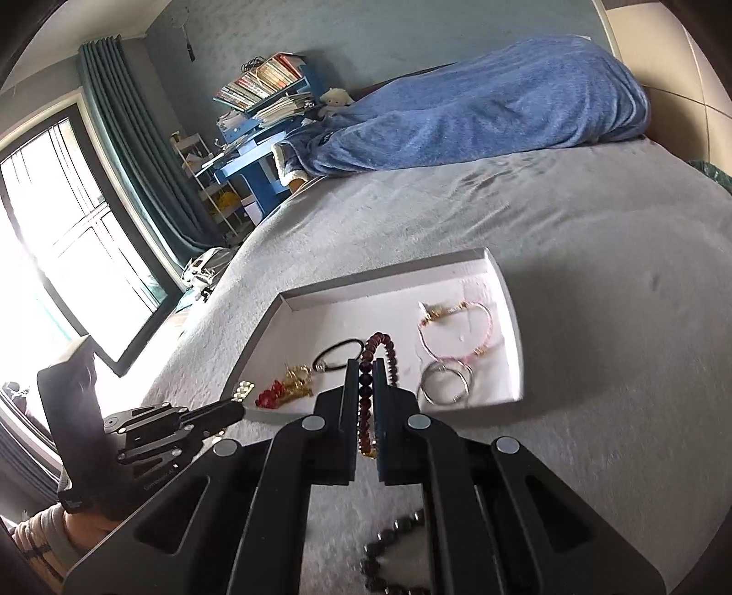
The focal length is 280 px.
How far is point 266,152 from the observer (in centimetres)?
134.1

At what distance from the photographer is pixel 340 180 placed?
0.96 meters

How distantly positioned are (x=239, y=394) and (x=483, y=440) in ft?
0.64

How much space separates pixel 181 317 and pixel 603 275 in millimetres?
1986

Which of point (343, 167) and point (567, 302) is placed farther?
point (343, 167)

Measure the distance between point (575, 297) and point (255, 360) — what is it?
37.8cm

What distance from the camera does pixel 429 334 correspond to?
10.94 inches

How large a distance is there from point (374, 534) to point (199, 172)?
1.85 metres

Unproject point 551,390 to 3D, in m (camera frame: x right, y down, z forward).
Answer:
(0.151, 0.072, 0.180)

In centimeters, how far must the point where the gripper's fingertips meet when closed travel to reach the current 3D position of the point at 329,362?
18.3

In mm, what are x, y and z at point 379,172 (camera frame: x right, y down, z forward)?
(56, -431, 884)

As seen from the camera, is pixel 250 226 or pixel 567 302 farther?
pixel 250 226

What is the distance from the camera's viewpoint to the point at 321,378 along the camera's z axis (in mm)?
290

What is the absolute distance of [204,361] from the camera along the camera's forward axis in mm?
400

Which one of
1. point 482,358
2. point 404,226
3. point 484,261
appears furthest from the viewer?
point 404,226

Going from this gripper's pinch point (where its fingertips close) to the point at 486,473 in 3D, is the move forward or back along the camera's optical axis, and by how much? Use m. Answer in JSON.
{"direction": "back", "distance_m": 0.070}

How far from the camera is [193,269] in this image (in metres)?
1.58

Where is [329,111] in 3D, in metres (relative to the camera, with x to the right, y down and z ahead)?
(-0.192, -1.087, 1.353)

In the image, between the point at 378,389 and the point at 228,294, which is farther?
the point at 228,294

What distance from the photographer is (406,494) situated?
16.8 centimetres

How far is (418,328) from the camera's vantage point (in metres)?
0.29

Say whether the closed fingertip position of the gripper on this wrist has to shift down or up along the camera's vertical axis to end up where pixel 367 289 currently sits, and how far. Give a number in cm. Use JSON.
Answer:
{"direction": "up", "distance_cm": 5.1}

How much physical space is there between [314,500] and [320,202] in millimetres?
795

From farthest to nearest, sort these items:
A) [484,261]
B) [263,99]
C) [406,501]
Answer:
[263,99] → [484,261] → [406,501]

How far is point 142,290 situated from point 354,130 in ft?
6.12

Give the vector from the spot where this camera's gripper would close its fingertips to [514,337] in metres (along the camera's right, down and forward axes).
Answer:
(0.118, -0.008, 0.068)

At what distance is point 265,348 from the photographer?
0.35m
